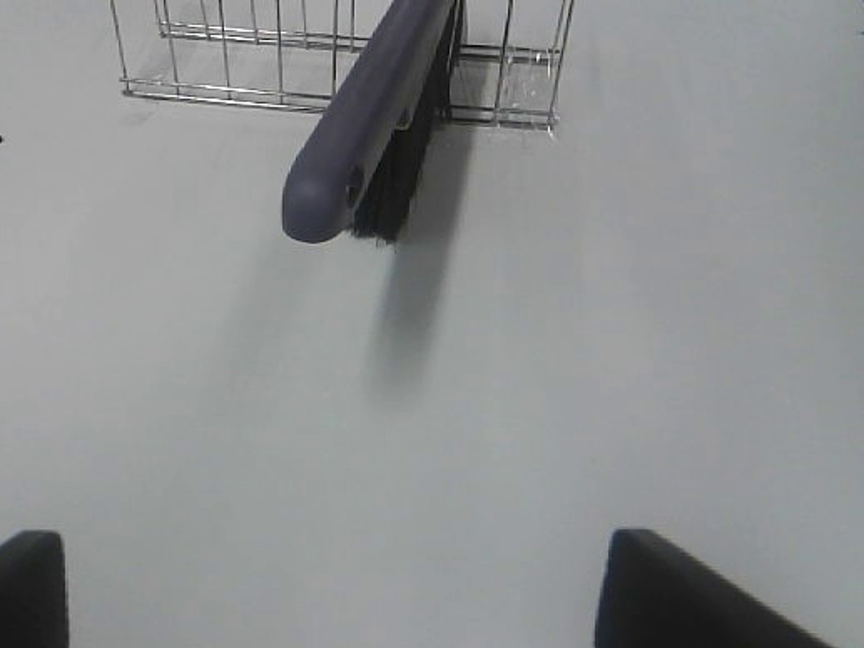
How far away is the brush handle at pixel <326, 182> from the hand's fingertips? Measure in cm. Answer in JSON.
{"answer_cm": 23.2}
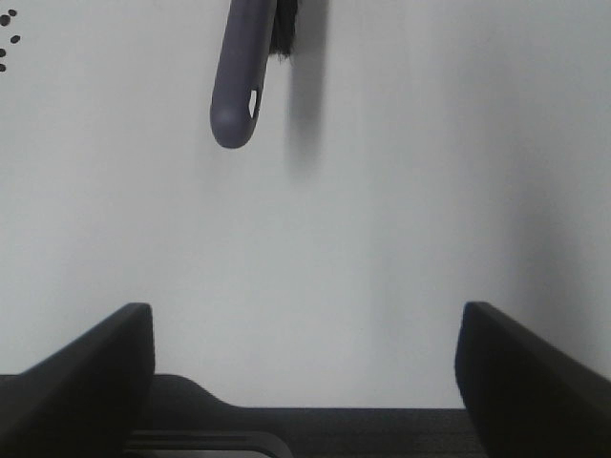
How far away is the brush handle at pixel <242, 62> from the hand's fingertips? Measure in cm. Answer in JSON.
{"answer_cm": 21.9}
